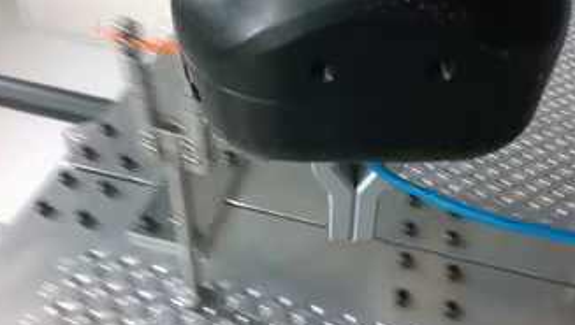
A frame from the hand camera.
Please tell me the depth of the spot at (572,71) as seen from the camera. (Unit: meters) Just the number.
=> 0.558
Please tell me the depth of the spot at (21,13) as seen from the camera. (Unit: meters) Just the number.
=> 1.844
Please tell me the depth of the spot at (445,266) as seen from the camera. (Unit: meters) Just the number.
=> 0.348
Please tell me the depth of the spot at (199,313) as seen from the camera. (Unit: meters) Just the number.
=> 0.311
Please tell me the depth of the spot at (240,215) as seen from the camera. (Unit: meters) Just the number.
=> 0.373
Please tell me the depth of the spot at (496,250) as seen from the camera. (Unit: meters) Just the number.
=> 0.362
